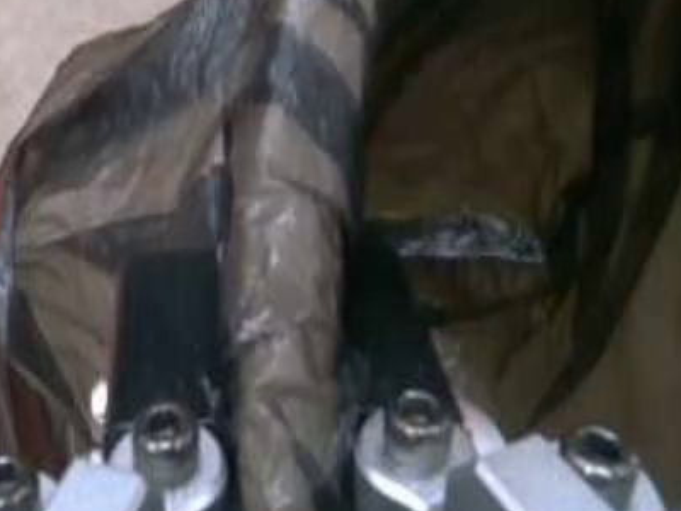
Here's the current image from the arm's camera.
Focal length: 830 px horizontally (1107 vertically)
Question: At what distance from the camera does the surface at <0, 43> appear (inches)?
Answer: Around 22.8 inches

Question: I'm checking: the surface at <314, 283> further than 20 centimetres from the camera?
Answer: Nope

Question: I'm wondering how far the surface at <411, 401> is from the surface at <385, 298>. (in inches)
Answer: Around 0.8 inches

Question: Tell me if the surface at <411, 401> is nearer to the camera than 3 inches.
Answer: Nope

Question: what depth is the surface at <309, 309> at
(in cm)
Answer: Around 10.7 centimetres

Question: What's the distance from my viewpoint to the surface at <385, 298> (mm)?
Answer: Around 126 millimetres

